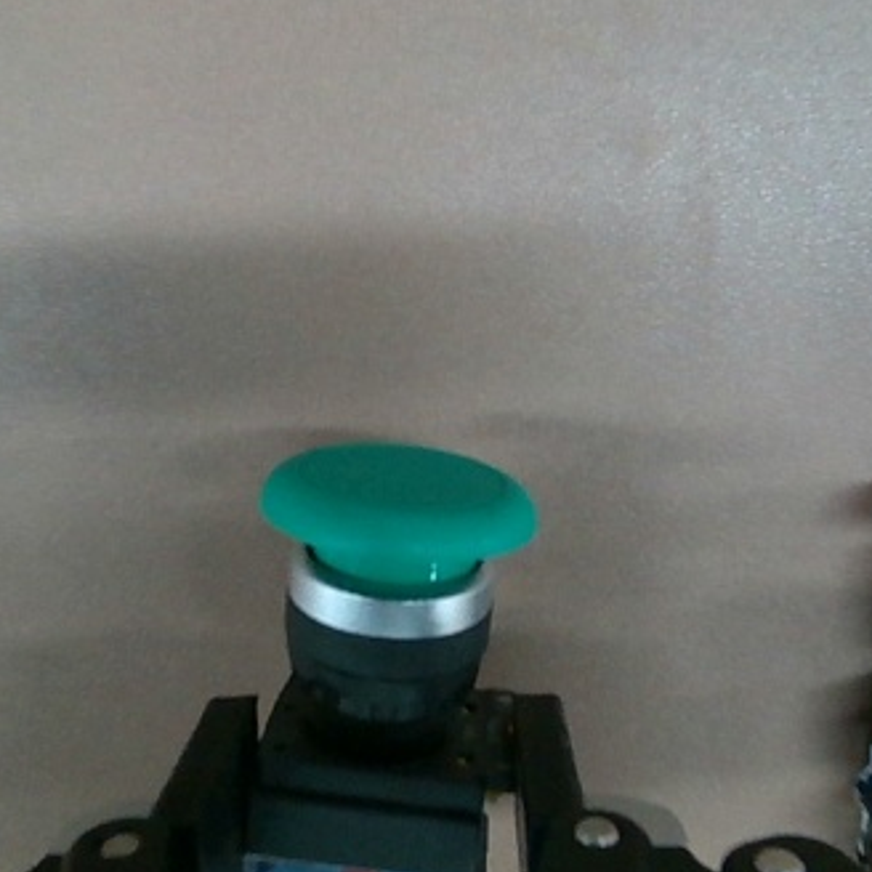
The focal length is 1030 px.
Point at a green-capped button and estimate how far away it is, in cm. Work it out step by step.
Location: (400, 517)
Endpoints: (269, 519), (535, 519)
Size in pixels = 535 − 269 = 266 px
Physical size ≈ 3.7 cm
Depth = focal length × physical size / size in pixels = 1030 × 3.7 / 266 = 14.3 cm
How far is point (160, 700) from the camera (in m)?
0.20
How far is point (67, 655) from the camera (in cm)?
19.7
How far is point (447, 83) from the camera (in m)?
0.18
